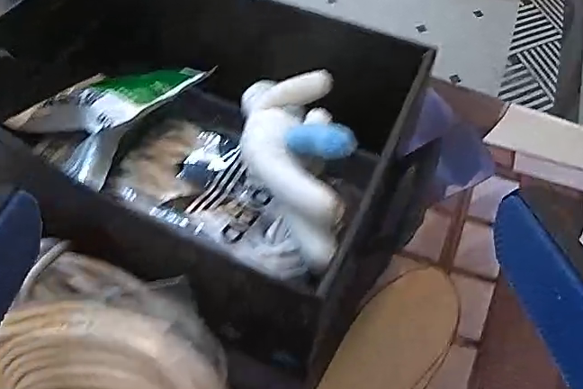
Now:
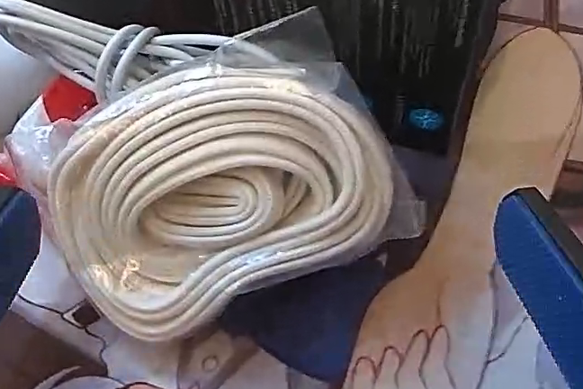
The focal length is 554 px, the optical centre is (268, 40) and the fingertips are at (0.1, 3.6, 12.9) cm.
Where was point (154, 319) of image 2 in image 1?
out of view
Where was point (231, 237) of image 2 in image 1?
out of view
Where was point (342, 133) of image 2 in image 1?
[186, 384]
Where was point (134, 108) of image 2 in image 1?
[34, 319]
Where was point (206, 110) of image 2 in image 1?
[86, 342]
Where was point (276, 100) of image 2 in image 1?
[140, 350]
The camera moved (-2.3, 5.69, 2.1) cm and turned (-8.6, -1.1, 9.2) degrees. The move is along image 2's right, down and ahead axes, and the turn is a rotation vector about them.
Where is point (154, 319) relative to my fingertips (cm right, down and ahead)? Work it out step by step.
In image 1: out of view, so can't triangulate
Estimated depth ~ 12.8 cm
Right of the camera ~ -3.0 cm
Down from the camera ~ 7.2 cm
Offset = (right, down, depth) - fingertips = (-3.0, 7.2, 12.8) - (0.1, 3.6, 12.9) = (-3.1, 3.6, -0.1) cm
Between the fingers? no
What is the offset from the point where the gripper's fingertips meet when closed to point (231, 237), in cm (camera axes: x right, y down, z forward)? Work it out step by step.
In image 1: out of view, so can't triangulate
Estimated depth ~ 12.6 cm
Right of the camera ~ -0.9 cm
Down from the camera ~ 4.7 cm
Offset = (right, down, depth) - fingertips = (-0.9, 4.7, 12.6) - (0.1, 3.6, 12.9) = (-1.0, 1.1, -0.3) cm
Between the fingers? yes
